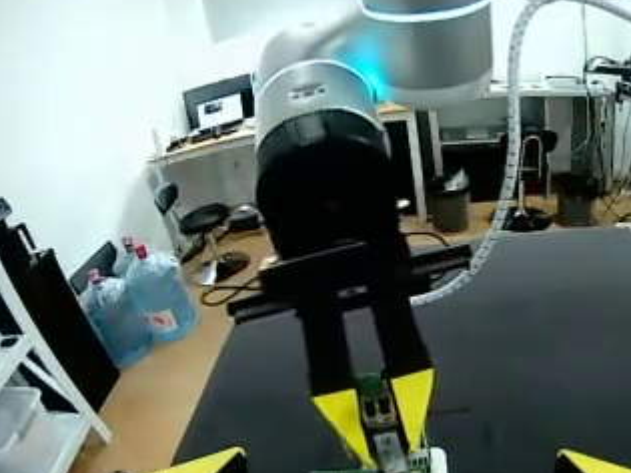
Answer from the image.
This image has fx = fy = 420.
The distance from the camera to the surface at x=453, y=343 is 48 centimeters.
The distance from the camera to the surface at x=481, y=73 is 29 centimeters.
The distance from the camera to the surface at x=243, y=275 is 248 centimeters.
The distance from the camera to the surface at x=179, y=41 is 296 centimeters.
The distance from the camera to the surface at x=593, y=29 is 215 centimeters.
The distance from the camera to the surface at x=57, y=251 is 194 centimeters.
